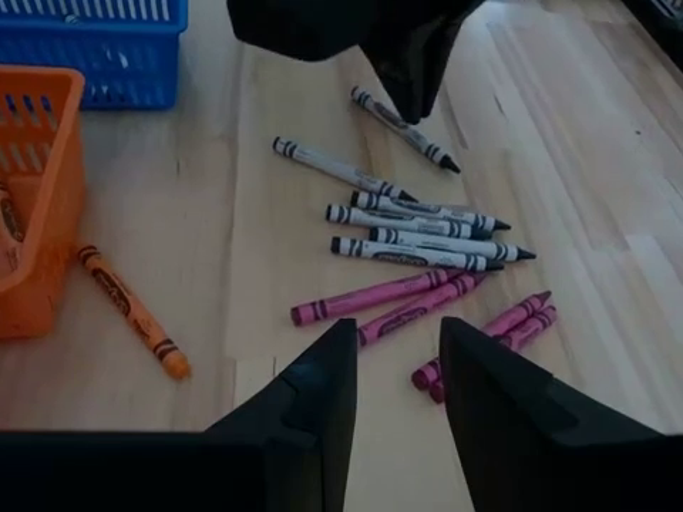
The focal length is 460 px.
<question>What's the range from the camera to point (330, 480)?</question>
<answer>67 mm.</answer>
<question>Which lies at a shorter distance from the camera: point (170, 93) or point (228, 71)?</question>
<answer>Point (170, 93).</answer>
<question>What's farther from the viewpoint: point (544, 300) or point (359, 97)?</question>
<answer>Point (359, 97).</answer>
